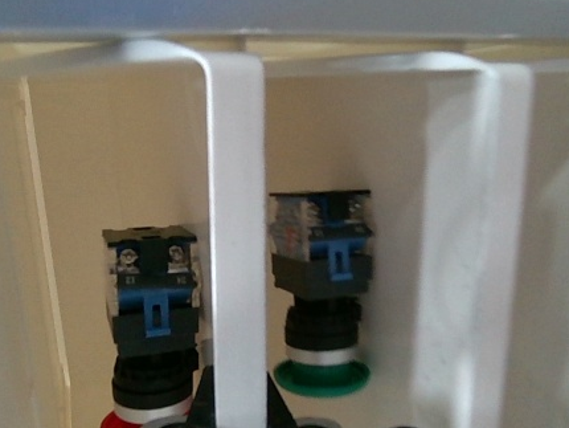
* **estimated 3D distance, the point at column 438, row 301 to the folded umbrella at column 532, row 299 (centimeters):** No folded umbrella in view.
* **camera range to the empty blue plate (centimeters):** No empty blue plate in view.
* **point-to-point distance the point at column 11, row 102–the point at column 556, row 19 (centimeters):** 22.7
